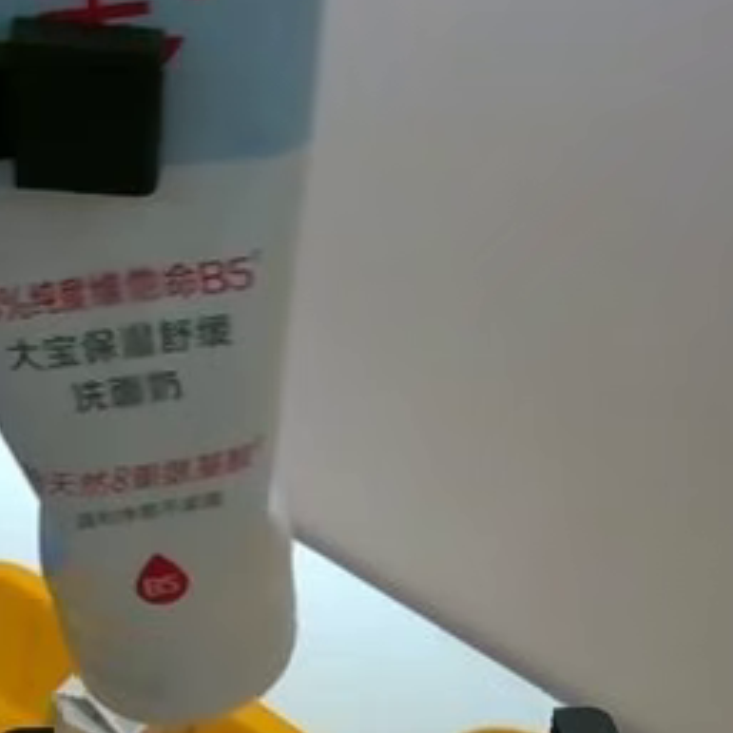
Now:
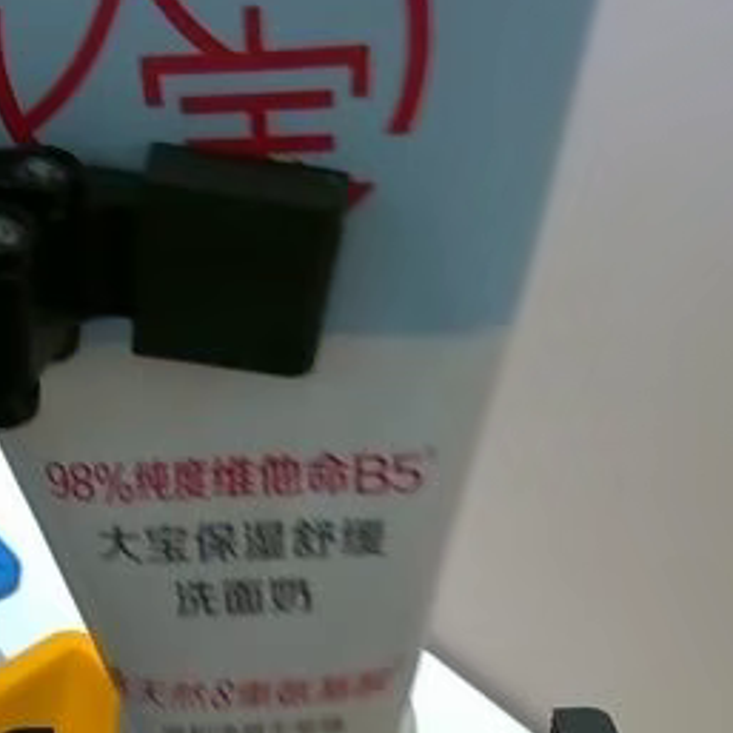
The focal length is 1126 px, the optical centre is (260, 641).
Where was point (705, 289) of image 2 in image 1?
[542, 188]
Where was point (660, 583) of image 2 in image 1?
[534, 467]
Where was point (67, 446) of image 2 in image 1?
out of view
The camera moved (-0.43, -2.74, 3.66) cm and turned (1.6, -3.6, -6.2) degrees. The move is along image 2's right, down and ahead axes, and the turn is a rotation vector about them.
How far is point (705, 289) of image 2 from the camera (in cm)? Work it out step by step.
In image 1: (542, 188)
Lens distortion: small
Without the rotation = (542, 188) rotated by (-1.6, 3.6, 6.2) degrees = (661, 253)
Shift in x = 661 − 705 = -44 px
Pixels from centre = 661 − 260 = 401 px
Depth = (focal length × move right − pixels from centre × move ahead) / shift = (1126 × (-0.43) − 401 × 3.66) / (-44) = (-484.18 − 1467.66) / (-44) = -1951.84 / (-44) = 44.4 cm
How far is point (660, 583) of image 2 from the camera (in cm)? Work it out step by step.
In image 1: (534, 467)
Lens distortion: small
Without the rotation = (534, 467) rotated by (-1.6, 3.6, 6.2) degrees = (625, 531)
Shift in y = 531 − 583 = -52 px
Pixels from centre = 531 − 641 = -110 px
Depth = (focal length × move down − pixels from centre × move ahead) / shift = (1126 × (-2.74) − (-110) × 3.66) / (-52) = (-3085.24 − (-402.6)) / (-52) = -2682.64 / (-52) = 51.6 cm
